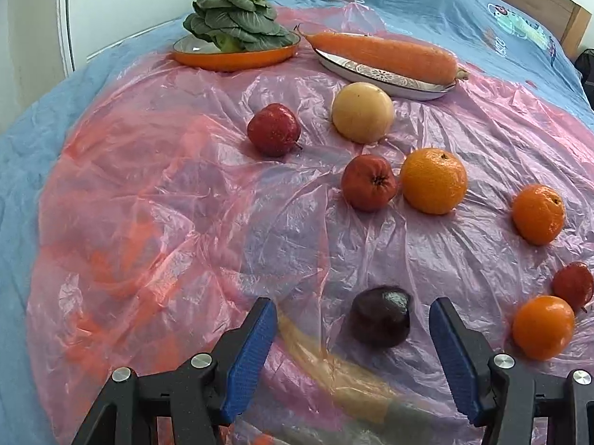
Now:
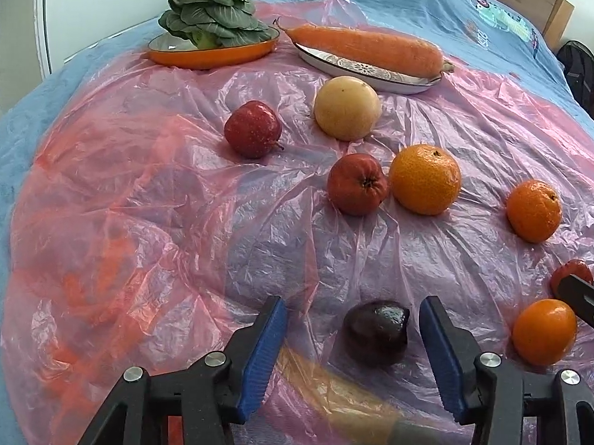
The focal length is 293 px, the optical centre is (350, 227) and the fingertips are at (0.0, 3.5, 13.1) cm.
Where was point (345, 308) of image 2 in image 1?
[354, 292]
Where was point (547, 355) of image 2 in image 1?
[544, 348]
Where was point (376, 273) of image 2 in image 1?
[383, 264]
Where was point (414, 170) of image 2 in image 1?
[423, 172]
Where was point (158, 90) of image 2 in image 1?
[184, 91]
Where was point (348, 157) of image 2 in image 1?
[361, 158]
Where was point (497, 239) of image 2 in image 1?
[501, 239]
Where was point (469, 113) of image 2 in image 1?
[481, 120]
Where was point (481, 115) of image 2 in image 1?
[492, 121]
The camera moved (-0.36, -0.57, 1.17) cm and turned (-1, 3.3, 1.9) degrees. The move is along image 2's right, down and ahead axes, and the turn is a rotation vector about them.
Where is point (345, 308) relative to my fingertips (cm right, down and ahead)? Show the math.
In image 1: (354, 292)
Lens distortion: small
Without the rotation = (354, 292) rotated by (1, -3.3, -1.9) degrees = (339, 287)
Shift in y = 287 - 308 = -21 px
Pixels from centre = 287 - 227 = 60 px
Depth = (focal length * move down - pixels from centre * move ahead) / shift = (293 * (-0.57) - 60 * 1.17) / (-21) = (-167.01 - 70.2) / (-21) = -237.21 / (-21) = 11.3 cm
Right of the camera = (x - centre x) * depth / focal length = (345 - 350) * 11.3 / 293 = -0.2 cm
Down from the camera = (y - centre y) * depth / focal length = (308 - 227) * 11.3 / 293 = 3.1 cm
From the fingertips = (right, down, depth) - fingertips = (-0.2, 3.1, 11.3) - (0.0, 3.5, 13.1) = (-0.2, -0.4, -1.8) cm
Between the fingers? yes
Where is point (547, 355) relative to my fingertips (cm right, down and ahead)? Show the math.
In image 1: (544, 348)
Lens distortion: too large to triangulate
Depth ≈ 11.3 cm
Right of the camera ≈ 10.0 cm
Down from the camera ≈ 6.5 cm
From the fingertips = (right, down, depth) - fingertips = (10.0, 6.5, 11.3) - (0.0, 3.5, 13.1) = (10.0, 3.0, -1.8) cm
Between the fingers? no
